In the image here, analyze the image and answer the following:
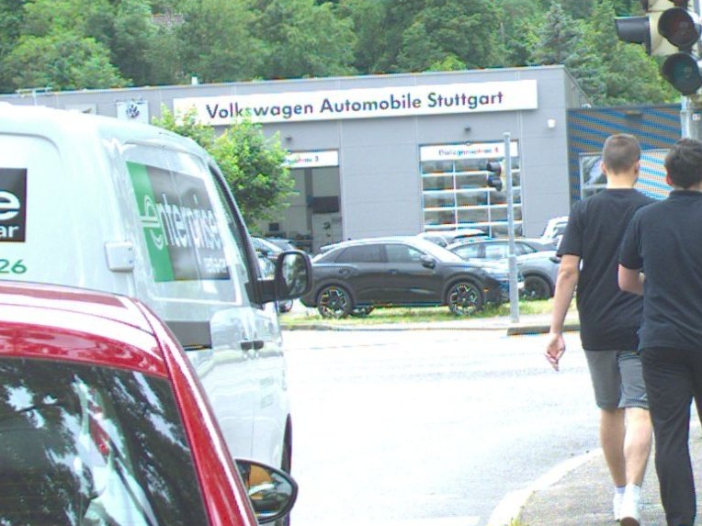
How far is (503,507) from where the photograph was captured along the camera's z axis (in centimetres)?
1720

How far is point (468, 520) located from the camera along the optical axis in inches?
649

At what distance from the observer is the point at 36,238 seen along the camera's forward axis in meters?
9.21

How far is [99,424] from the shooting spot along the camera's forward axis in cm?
466

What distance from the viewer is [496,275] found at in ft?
197

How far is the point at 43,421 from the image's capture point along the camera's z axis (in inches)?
208

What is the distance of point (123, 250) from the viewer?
9.22m

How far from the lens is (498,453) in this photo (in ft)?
66.6
